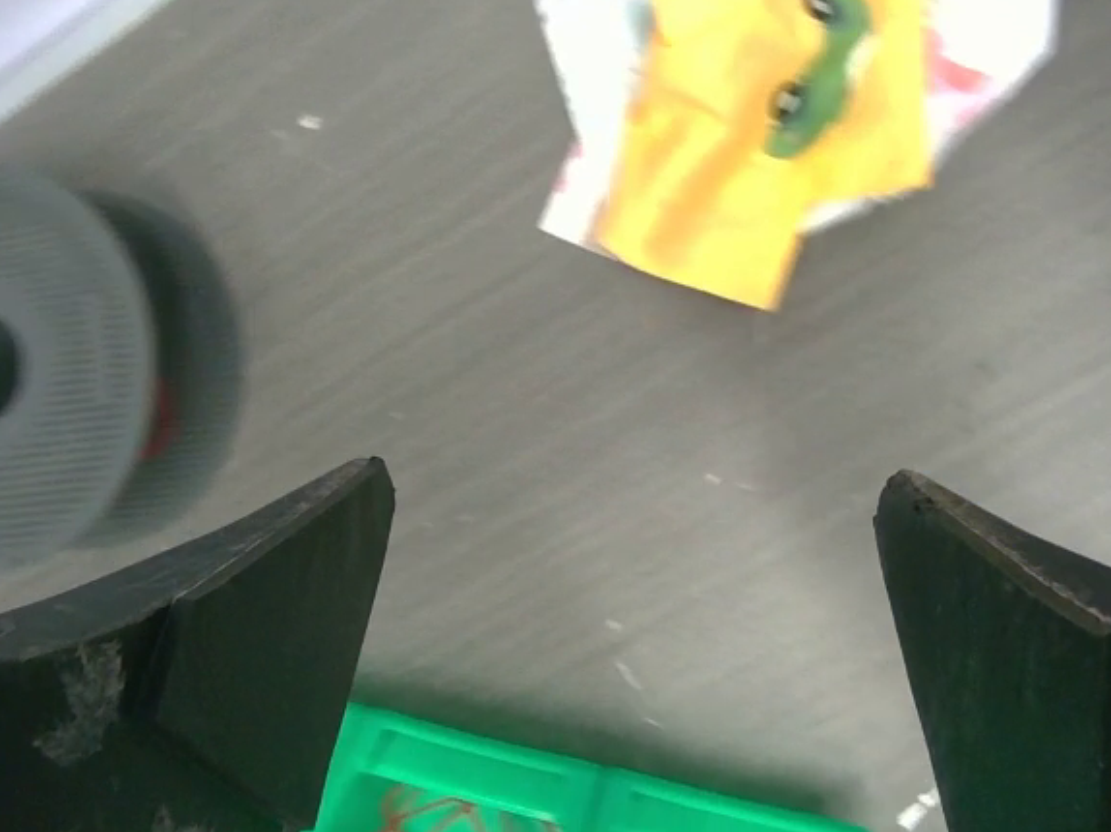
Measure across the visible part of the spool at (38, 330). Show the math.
Real size ≈ 18.1 cm
Opposite edges: (38, 175), (38, 558)
Apparent size = 558 - 175 = 383 px
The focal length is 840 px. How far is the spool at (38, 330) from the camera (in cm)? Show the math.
Depth = focal length × real size / apparent size = 840 × 18.1 / 383 = 39.7 cm
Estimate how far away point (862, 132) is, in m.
0.355
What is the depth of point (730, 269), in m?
0.369
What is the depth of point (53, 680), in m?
0.066
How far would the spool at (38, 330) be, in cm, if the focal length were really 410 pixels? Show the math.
Depth = focal length × real size / apparent size = 410 × 18.1 / 383 = 19.4 cm
